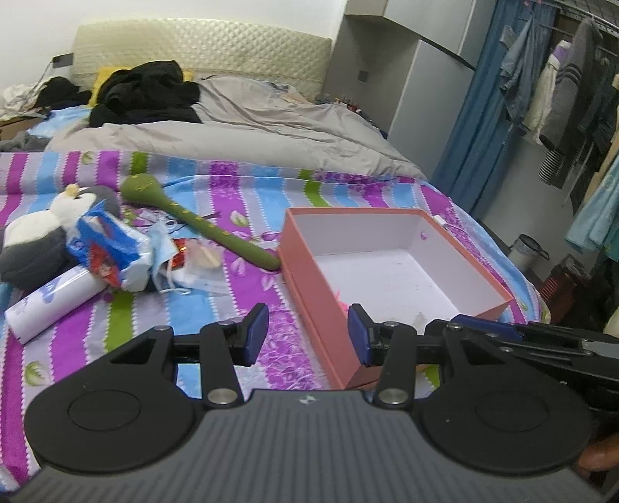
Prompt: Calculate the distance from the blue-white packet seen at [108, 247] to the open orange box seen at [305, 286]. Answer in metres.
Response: 0.310 metres

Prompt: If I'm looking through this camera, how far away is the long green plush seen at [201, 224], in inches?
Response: 21.9 inches

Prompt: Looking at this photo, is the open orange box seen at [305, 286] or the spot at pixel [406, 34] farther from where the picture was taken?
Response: the spot at pixel [406, 34]

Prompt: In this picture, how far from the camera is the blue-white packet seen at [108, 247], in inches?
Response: 14.0 inches

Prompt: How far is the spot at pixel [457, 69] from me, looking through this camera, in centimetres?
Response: 177.8 centimetres

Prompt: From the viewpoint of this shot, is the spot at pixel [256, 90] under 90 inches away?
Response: yep

